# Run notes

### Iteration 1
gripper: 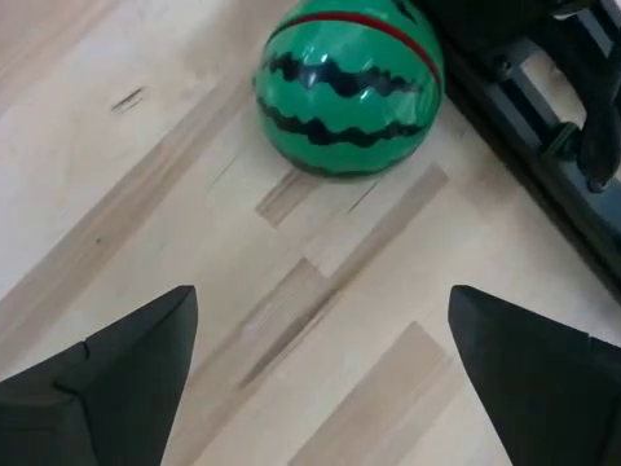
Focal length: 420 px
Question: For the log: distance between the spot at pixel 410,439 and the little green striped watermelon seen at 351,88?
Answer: Roughly 16.3 cm

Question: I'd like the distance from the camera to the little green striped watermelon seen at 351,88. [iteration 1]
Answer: Roughly 11.7 cm


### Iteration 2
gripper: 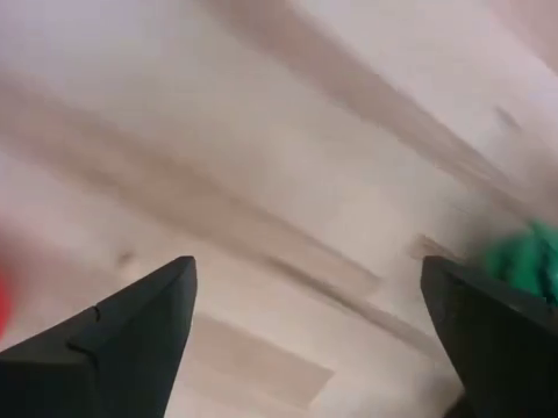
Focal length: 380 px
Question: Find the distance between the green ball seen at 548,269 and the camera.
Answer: Roughly 14.6 cm

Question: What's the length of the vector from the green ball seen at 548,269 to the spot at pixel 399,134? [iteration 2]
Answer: Roughly 7.9 cm


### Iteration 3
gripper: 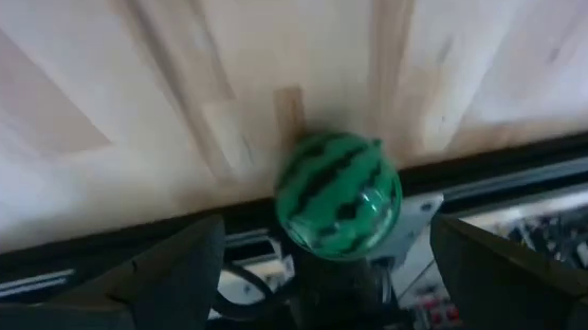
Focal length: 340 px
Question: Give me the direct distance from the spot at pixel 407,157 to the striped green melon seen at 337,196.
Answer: Roughly 9.2 cm

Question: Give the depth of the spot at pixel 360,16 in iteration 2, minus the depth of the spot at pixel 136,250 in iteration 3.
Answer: -8.4 cm

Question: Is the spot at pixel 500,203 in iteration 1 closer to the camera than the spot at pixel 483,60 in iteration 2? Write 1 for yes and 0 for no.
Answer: 0

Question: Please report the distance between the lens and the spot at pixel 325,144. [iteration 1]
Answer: Roughly 12.5 cm

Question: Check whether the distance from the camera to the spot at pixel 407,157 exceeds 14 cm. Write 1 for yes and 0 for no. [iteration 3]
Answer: 1

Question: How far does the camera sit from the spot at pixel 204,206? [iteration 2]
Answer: Roughly 15.9 cm

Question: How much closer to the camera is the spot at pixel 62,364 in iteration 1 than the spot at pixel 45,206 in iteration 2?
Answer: 8.8 cm

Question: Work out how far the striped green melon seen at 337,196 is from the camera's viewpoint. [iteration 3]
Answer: Roughly 14.3 cm

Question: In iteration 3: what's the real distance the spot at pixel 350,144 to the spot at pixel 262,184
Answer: Roughly 7.7 cm

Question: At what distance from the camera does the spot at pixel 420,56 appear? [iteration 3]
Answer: Roughly 14.4 cm

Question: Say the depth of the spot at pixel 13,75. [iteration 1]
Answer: Roughly 14.4 cm

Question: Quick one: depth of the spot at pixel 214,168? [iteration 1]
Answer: Roughly 16.5 cm

